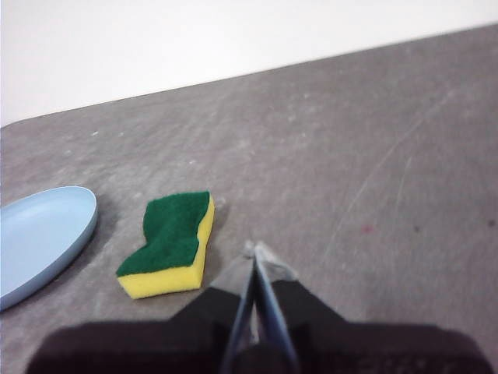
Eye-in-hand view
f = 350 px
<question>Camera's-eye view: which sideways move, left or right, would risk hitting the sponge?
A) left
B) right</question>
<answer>A</answer>
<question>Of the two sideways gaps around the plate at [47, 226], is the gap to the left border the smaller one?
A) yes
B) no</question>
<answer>A</answer>
